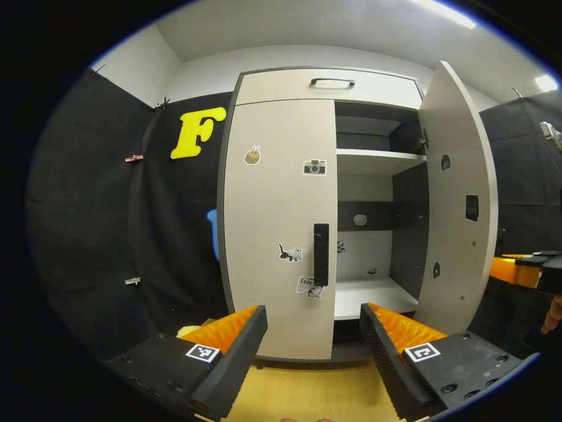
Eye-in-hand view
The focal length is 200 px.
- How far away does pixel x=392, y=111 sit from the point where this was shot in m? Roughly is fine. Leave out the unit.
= 0.41
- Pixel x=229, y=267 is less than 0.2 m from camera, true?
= nope
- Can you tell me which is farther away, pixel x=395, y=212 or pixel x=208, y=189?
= pixel x=208, y=189
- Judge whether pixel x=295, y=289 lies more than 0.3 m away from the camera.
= yep
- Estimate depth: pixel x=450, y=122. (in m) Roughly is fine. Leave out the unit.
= 0.24
